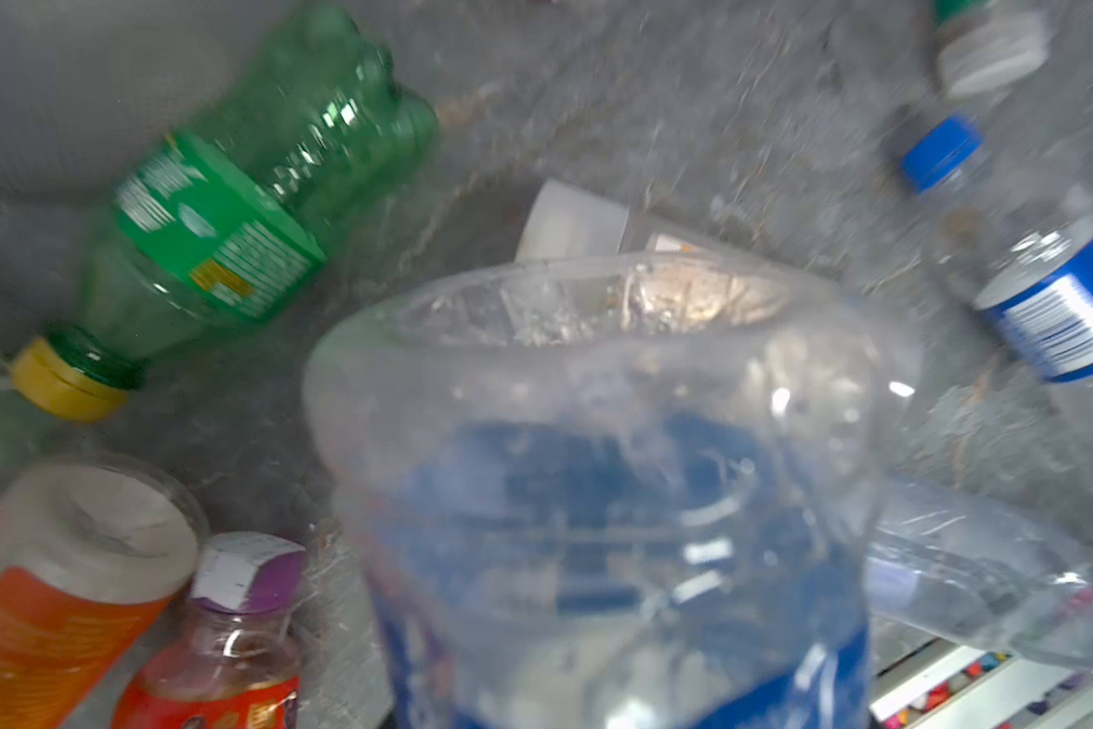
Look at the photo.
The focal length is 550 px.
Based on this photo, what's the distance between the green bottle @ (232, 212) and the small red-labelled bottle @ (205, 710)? Around 0.149 metres.
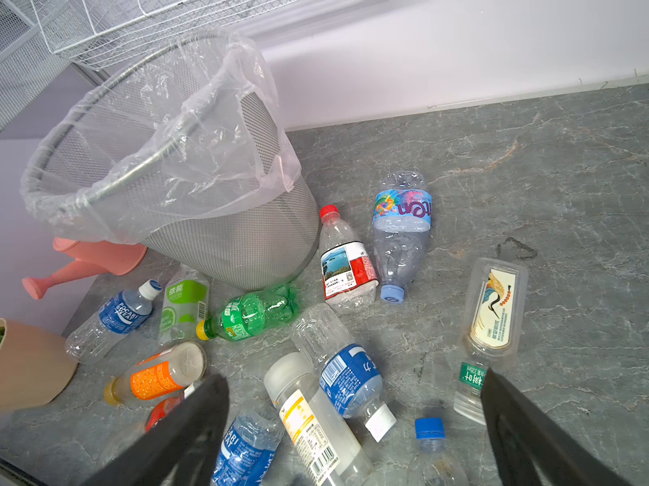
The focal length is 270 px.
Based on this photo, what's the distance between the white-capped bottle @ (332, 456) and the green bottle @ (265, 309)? Around 0.200 metres.
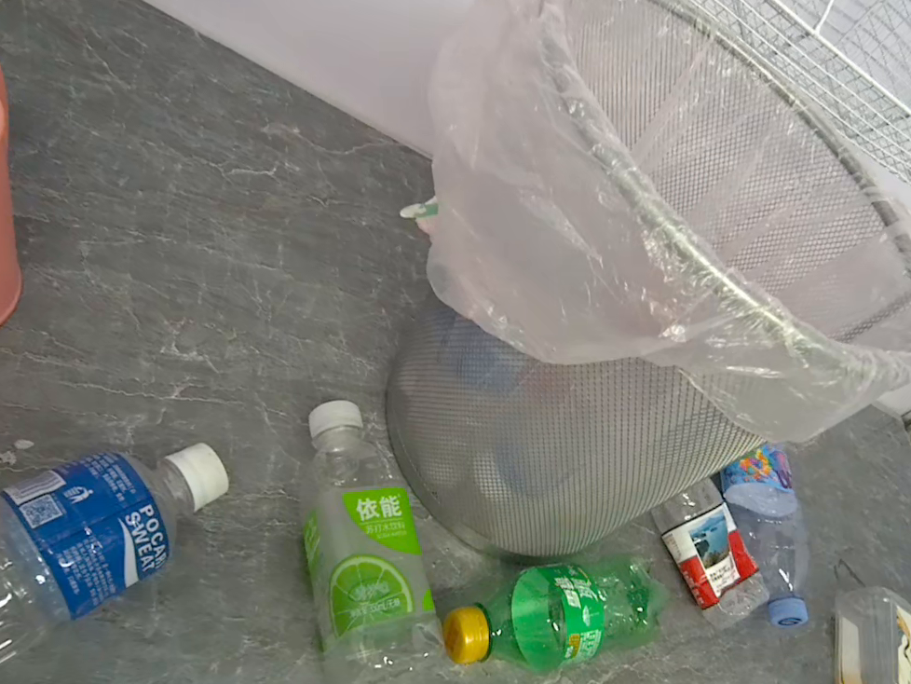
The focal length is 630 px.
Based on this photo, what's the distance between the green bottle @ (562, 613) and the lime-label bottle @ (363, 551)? Around 0.128 metres.
